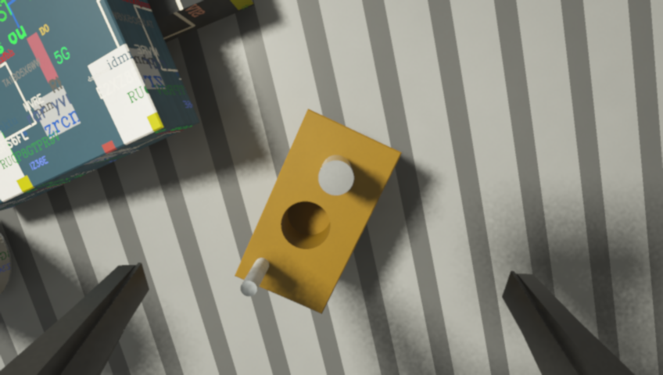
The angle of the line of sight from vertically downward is 10°.
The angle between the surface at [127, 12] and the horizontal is 75°.
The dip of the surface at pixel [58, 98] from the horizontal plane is 15°.
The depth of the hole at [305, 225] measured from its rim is 18 mm.
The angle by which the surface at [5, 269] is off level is 90°.
